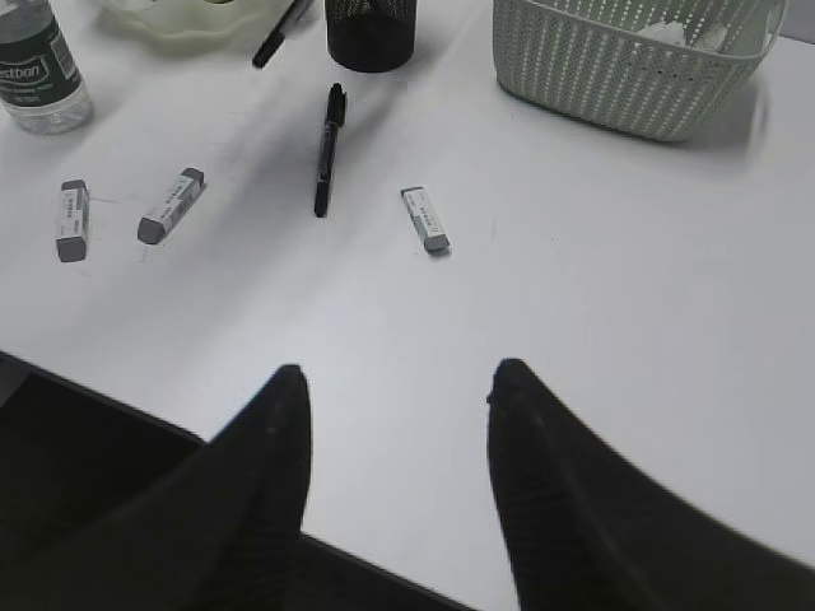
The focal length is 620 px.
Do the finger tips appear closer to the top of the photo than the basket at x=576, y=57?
No.
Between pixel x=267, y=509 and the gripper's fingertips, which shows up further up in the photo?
The gripper's fingertips are further up in the photo.
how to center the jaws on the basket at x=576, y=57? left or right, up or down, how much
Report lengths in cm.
12.8 cm right and 3.4 cm up to line up with the basket at x=576, y=57.
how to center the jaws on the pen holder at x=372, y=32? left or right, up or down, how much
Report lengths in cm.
1.6 cm left and 4.9 cm up to line up with the pen holder at x=372, y=32.
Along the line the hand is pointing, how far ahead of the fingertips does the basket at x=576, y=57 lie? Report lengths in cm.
Roughly 36.6 cm ahead of the tips.
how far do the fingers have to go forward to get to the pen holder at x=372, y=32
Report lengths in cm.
42.3 cm from the fingertips.
